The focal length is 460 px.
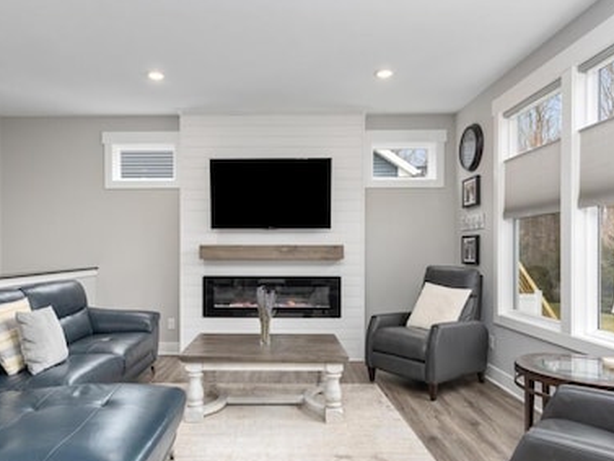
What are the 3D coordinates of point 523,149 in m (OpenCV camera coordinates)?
(1.80, -0.67, 4.09)

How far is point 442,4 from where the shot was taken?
291 centimetres

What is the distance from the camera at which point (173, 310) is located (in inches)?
198

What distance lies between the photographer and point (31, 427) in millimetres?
1659

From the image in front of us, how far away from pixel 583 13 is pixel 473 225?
206cm

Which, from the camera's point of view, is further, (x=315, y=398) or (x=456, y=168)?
(x=456, y=168)

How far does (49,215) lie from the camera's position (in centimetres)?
496

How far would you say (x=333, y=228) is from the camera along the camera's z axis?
496cm

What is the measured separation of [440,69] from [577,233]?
169 centimetres

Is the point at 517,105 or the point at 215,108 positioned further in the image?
the point at 215,108

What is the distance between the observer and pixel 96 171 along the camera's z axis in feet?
16.4

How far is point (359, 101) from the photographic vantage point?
4.70 meters

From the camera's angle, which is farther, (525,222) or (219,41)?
(525,222)

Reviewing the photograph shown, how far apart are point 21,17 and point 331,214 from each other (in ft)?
10.4

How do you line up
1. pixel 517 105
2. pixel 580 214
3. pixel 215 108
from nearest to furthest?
pixel 580 214, pixel 517 105, pixel 215 108

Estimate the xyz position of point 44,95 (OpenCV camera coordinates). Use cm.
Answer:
(-251, -128, 426)

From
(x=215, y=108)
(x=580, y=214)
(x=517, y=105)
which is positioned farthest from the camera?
(x=215, y=108)

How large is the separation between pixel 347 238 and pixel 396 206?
0.69m

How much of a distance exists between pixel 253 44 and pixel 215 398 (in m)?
2.57

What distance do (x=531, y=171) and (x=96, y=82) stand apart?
3.66 metres

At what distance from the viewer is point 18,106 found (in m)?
4.59

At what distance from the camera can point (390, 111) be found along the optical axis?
5102 millimetres

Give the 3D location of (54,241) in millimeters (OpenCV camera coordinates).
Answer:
(-2857, 134, 4953)
